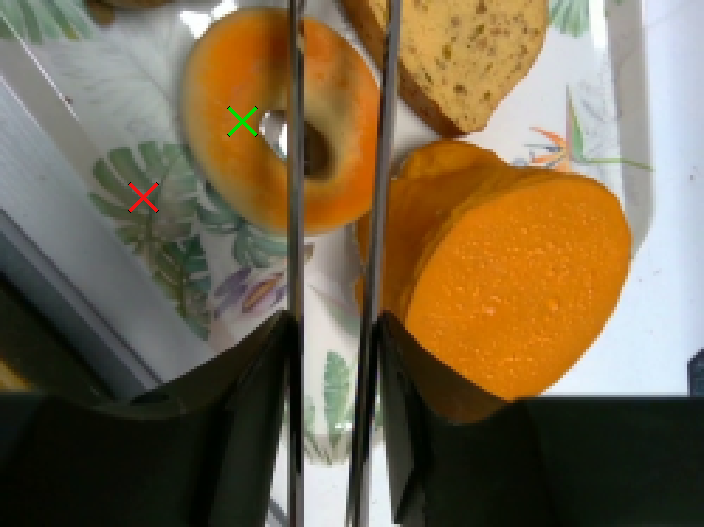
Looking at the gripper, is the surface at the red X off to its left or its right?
left
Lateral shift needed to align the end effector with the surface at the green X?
left: 0.036 m
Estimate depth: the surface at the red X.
0.195 m
